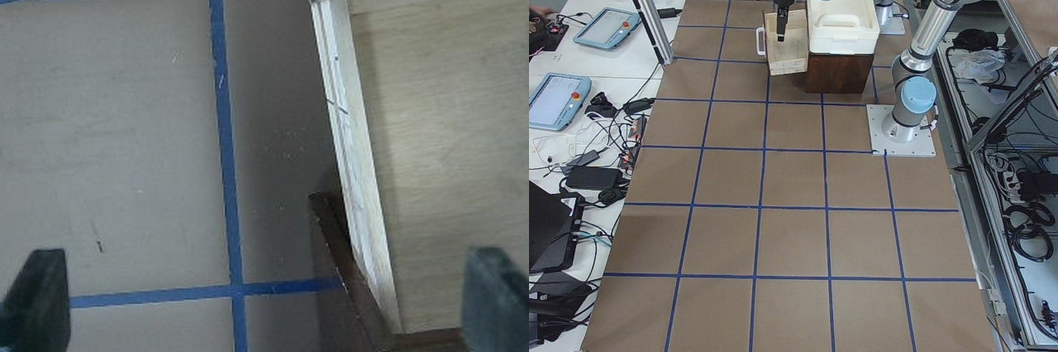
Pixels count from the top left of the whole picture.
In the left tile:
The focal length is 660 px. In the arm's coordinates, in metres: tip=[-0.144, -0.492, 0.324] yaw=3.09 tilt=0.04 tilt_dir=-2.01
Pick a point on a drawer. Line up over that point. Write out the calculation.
Drawer: at (505, 137)
Going straight down, the gripper lands at: (236, 71)
Error right in the picture ≈ 0.144 m
Error up in the picture ≈ -0.023 m
Picture right, in the arm's axes = (cos(yaw), sin(yaw)) = (cos(3.09), sin(3.09)) = (-0.999, 0.052)
Picture up, in the arm's axes = (-sin(yaw), cos(yaw)) = (-0.052, -0.999)
Move = error right · picture right + error up · picture up = 0.144 · (-0.999, 0.052) + (-0.023) · (-0.052, -0.999) = (-0.143, 0.030) m
New position = tip + move = (-0.144, -0.492) + (-0.143, 0.030) = (-0.287, -0.462) m
Length of the move = √((-0.143)² + 0.030²) = 0.146 m
Lined up before the move (within 0.02 m)? 0.146 ≥ 0.02, so no
